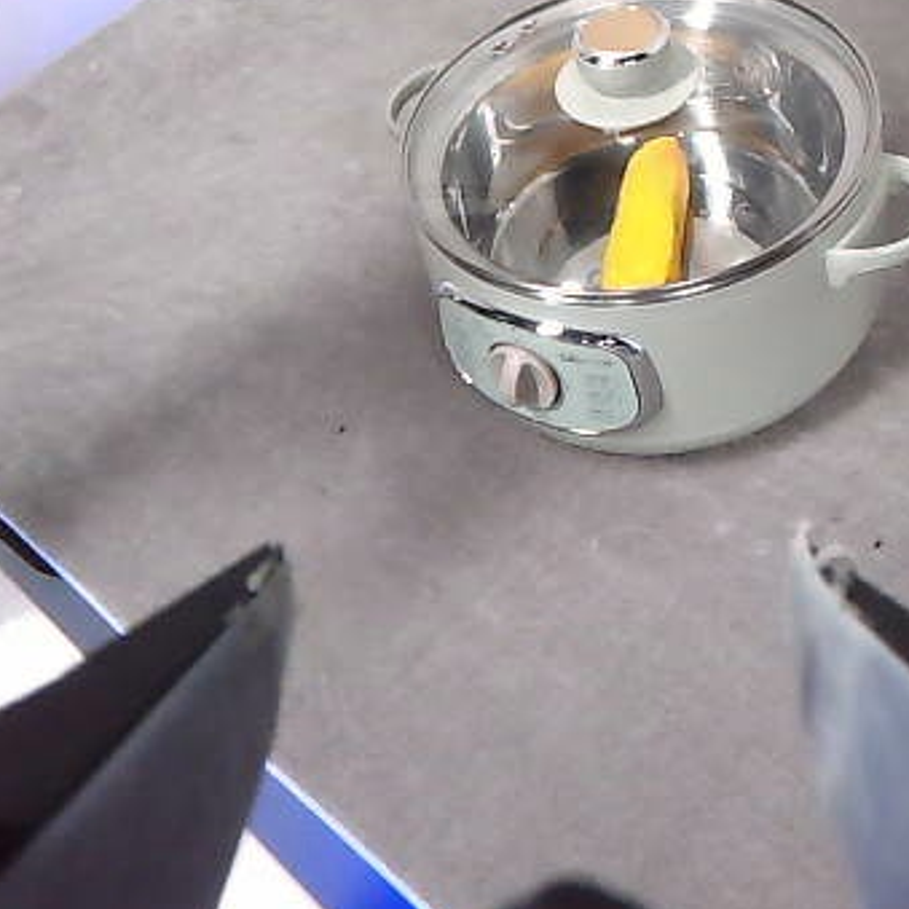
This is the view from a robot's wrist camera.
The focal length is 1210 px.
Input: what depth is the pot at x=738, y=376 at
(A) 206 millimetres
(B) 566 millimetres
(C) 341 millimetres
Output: B
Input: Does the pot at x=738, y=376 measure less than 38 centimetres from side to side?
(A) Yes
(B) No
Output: A
